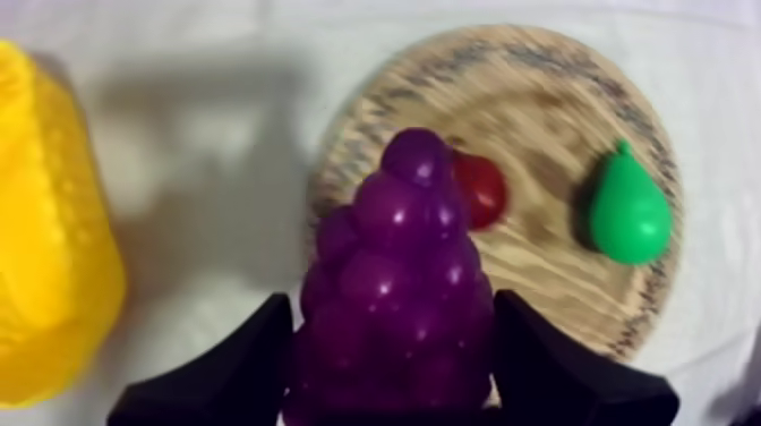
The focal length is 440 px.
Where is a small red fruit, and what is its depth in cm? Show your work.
Pixel: (484, 190)
Endpoints: (473, 156), (492, 223)
Size in pixels = √((492 − 473)² + (223 − 156)²) = 70 px
Actual size ≈ 4.5 cm
Distance = focal length × actual size ÷ size in pixels = 440 × 4.5 ÷ 70 = 28.3 cm
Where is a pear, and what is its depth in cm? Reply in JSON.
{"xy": [626, 215], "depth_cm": 27.7}
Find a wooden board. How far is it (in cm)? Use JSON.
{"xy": [544, 113], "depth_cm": 31.7}
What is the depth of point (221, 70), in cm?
29.0
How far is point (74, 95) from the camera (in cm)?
27.7
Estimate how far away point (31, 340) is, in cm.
27.7
